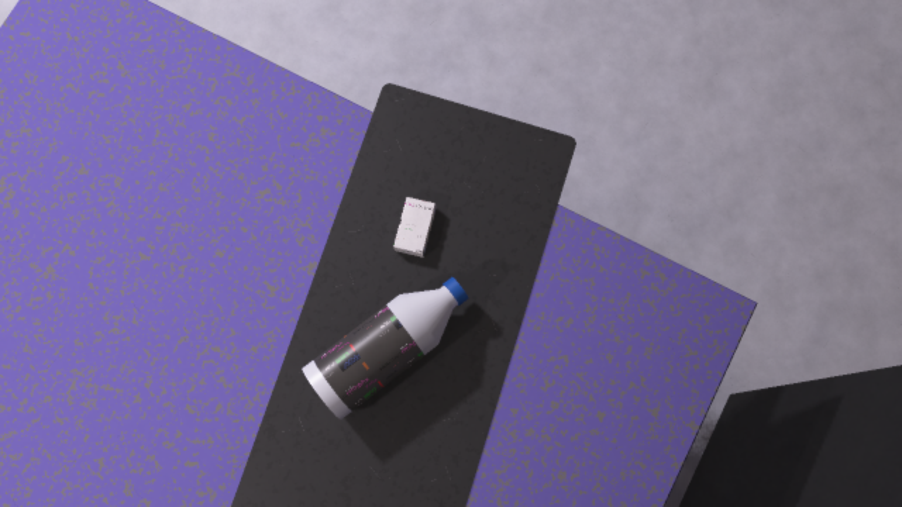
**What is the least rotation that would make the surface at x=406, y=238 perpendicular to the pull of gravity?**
About 0 degrees.

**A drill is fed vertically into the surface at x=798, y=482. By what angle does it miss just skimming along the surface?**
About 0 degrees.

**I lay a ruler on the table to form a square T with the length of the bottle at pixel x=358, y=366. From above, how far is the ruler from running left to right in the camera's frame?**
About 57 degrees.

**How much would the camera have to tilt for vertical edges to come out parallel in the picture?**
About 78 degrees.

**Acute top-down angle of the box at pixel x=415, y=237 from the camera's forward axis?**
About 19 degrees.

